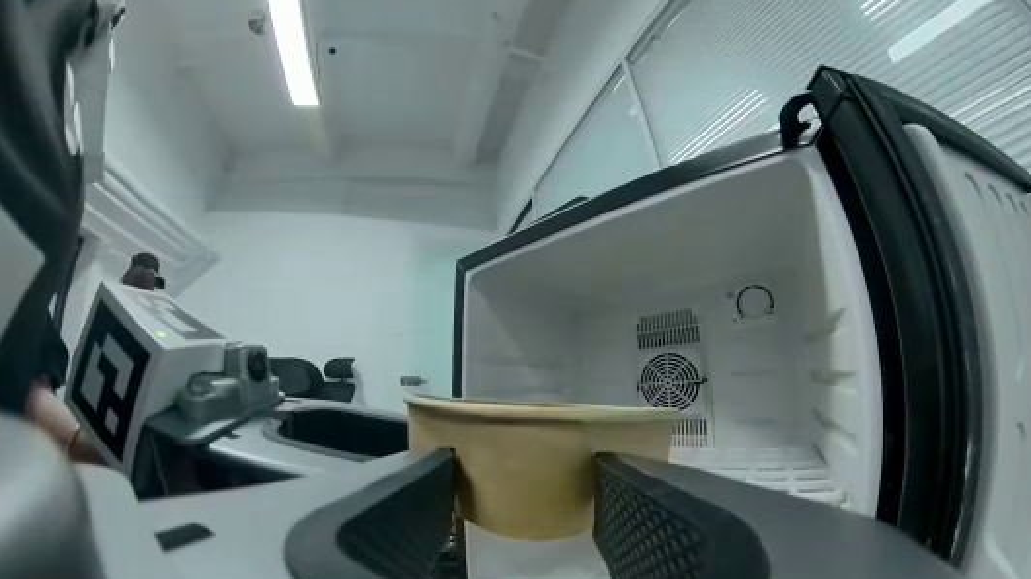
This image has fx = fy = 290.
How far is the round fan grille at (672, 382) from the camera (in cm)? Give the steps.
Real span ≈ 8.2 cm
Endpoints: (641, 372), (699, 391)
Apparent span = √((699 − 641)² + (391 − 372)²) = 61 px
Distance = focal length × real span ÷ apparent span = 290 × 8.2 ÷ 61 = 39.0 cm
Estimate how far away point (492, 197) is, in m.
3.046
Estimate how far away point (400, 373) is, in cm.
231.2
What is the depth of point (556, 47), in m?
1.677
